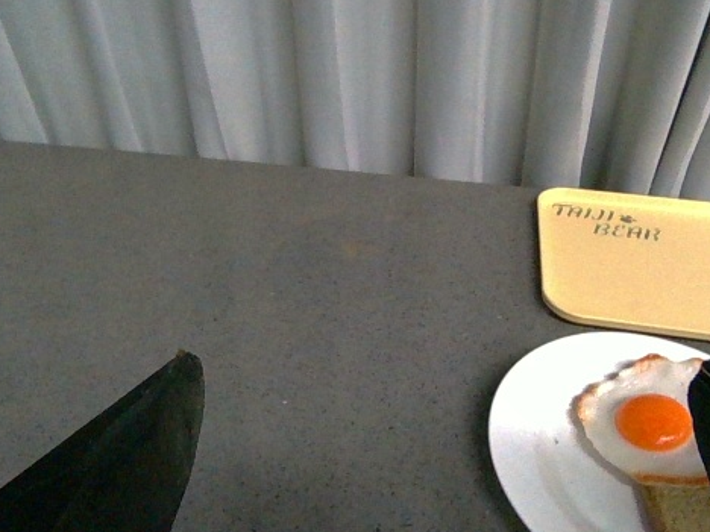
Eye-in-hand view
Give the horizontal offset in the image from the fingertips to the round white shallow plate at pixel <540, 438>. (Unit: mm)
Close to 87 mm to the right.

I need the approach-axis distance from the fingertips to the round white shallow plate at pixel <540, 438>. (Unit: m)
I'd say 0.190 m.

